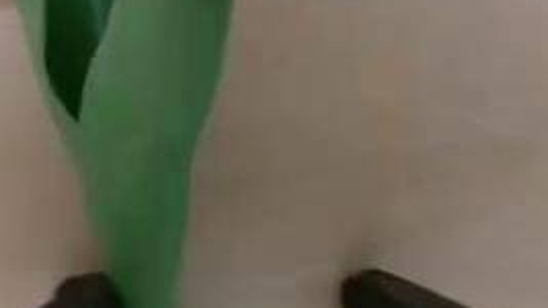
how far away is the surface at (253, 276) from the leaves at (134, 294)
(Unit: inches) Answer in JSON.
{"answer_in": 0.6}

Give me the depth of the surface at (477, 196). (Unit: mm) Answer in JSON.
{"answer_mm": 87}

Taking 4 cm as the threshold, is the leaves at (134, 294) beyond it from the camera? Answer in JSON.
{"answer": true}

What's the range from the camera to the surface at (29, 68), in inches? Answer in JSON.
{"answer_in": 2.8}

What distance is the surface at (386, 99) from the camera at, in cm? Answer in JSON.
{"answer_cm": 8.1}

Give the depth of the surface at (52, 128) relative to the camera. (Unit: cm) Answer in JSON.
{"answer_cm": 7.4}

